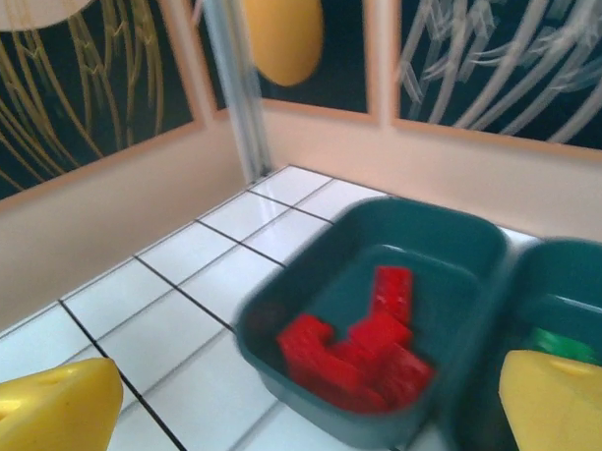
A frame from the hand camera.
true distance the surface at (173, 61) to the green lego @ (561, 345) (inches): 22.2
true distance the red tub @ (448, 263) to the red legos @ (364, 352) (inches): 6.2
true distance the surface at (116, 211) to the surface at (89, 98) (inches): 6.1
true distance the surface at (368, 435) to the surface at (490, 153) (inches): 12.8
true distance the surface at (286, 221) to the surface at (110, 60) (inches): 12.1
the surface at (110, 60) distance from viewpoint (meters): 0.498
